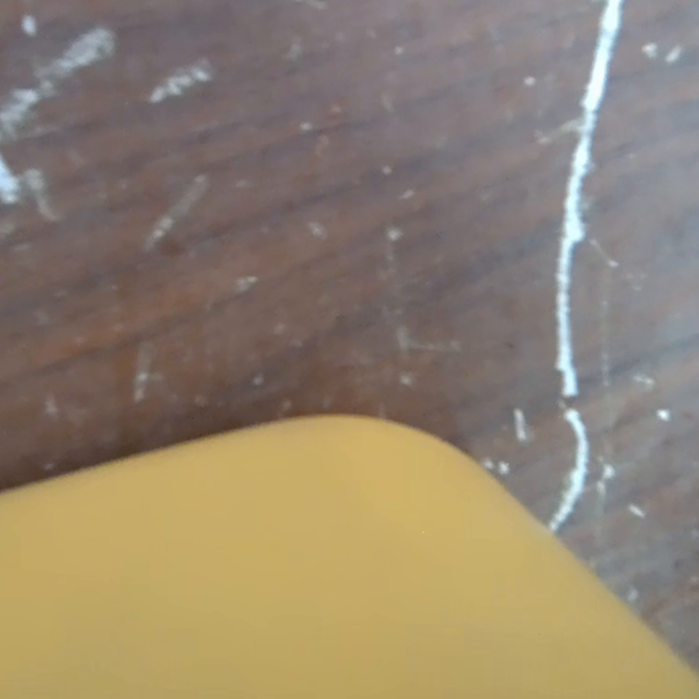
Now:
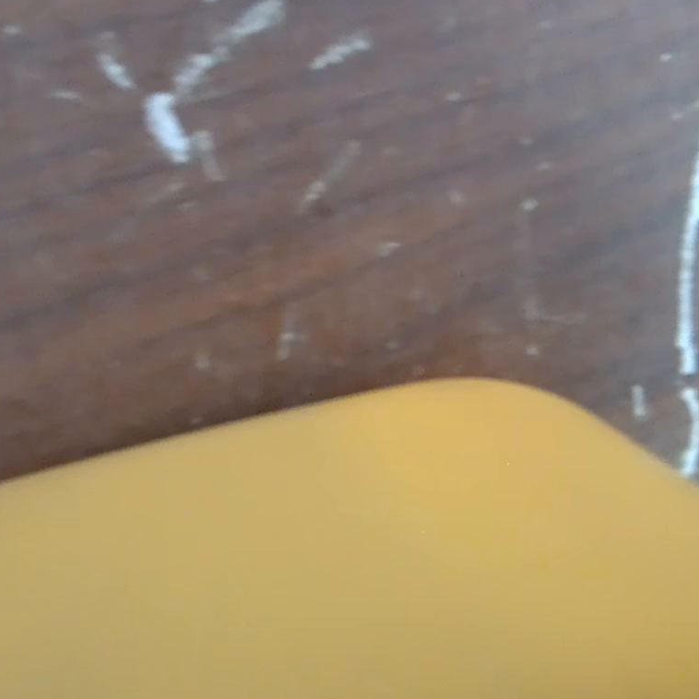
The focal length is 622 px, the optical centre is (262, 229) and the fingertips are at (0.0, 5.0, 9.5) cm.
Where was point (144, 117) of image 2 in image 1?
out of view
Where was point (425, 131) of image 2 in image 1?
[277, 162]
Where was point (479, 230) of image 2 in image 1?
[342, 261]
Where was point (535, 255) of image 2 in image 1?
[403, 285]
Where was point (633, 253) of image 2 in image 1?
[507, 278]
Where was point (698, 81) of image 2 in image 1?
[565, 104]
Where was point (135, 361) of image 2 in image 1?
out of view
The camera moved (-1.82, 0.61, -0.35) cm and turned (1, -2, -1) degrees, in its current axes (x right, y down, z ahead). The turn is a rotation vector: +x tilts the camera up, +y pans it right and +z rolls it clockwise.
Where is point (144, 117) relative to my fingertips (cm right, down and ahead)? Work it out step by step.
Same point in image 1: out of view, so can't triangulate
Depth ≈ 8.2 cm
Right of the camera = (x − centre x) × depth / focal length = (144 − 262) × 8.2 / 622 = -1.6 cm
Down from the camera = (y − centre y) × depth / focal length = (117 − 229) × 8.2 / 622 = -1.5 cm
Offset = (right, down, depth) − fingertips = (-1.6, -1.5, 8.2) − (0.0, 5.0, 9.5) = (-1.6, -6.5, -1.3) cm
Between the fingers? no
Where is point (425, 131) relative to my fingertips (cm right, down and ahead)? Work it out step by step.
Same point in image 1: (277, 162)
Lens distortion: small
Corrected for the turn = (277, 162) rotated by (-1, 2, 1) degrees = (300, 173)
Disparity in x = 300 − 425 = -125 px
Pixels from centre = 300 − 262 = 38 px
Depth = (focal length × move right − pixels from centre × move ahead) / disparity = (622 × (-1.82) − 38 × (-0.35)) / (-125) = (-1132.04 − (-13.3)) / (-125) = -1118.74 / (-125) = 8.9 cm
Right of the camera = (x − centre x) × depth / focal length = (425 − 262) × 8.9 / 622 = 2.3 cm
Down from the camera = (y − centre y) × depth / focal length = (131 − 229) × 8.9 / 622 = -1.4 cm
Offset = (right, down, depth) − fingertips = (2.3, -1.4, 8.9) − (0.0, 5.0, 9.5) = (2.3, -6.4, -0.6) cm
Between the fingers? no
